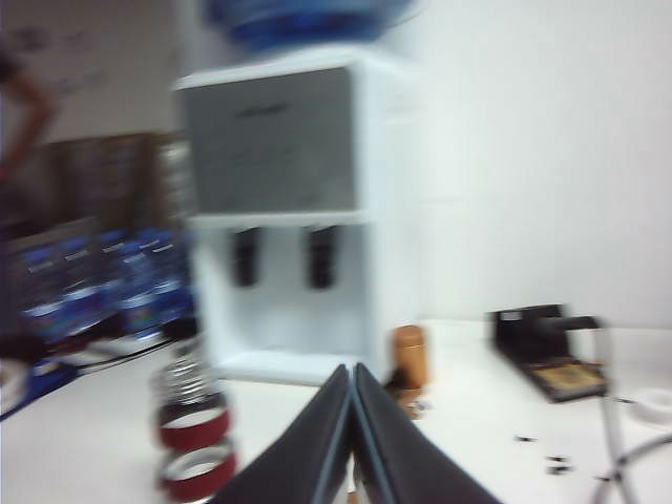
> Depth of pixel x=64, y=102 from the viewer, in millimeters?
2511 millimeters
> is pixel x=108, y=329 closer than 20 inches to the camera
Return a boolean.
false
